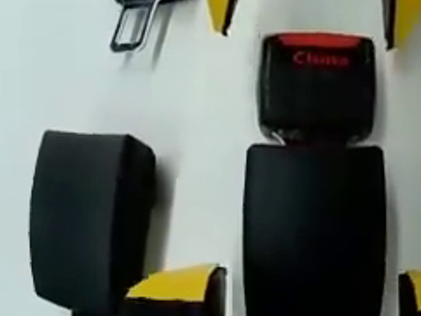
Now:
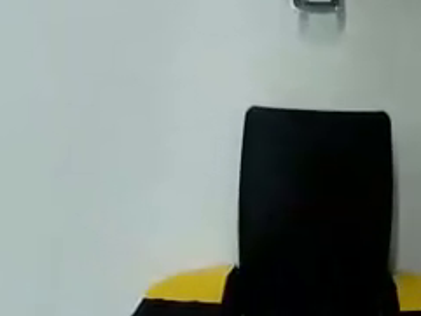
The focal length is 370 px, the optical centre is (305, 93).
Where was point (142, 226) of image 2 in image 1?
[6, 212]
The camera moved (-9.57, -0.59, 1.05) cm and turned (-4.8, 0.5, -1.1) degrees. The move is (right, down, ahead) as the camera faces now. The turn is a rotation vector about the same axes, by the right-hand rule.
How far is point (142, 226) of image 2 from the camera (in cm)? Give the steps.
Same point in image 1: (6, 212)
Lens distortion: too large to triangulate
Depth by eye ≈ 13.5 cm
